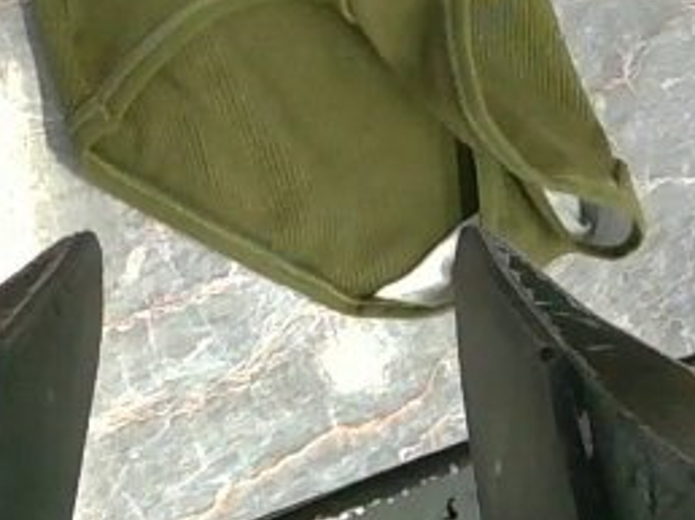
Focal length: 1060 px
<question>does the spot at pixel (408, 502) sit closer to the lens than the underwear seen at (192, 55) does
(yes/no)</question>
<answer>No</answer>
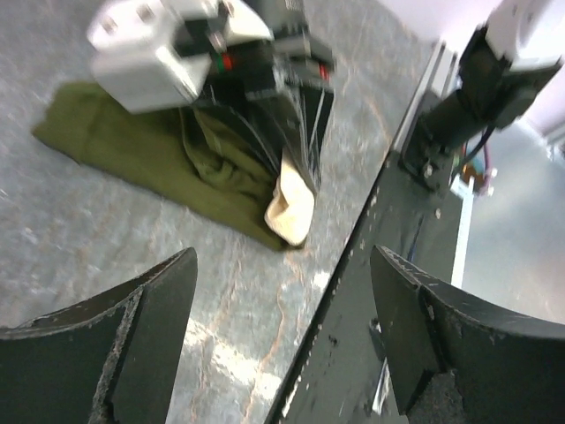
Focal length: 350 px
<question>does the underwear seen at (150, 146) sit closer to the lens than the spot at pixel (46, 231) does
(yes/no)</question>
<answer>No</answer>
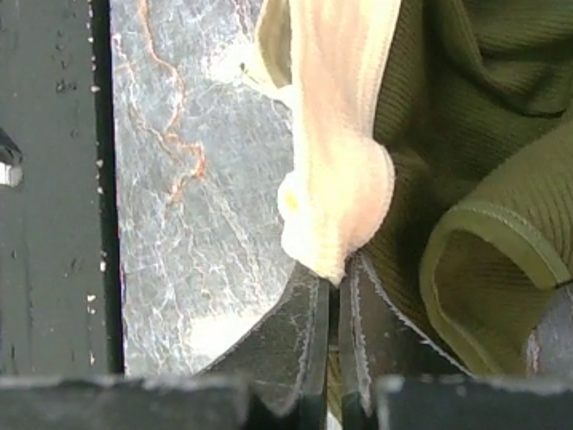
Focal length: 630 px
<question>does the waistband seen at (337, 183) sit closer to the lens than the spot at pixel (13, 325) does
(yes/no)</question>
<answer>Yes</answer>
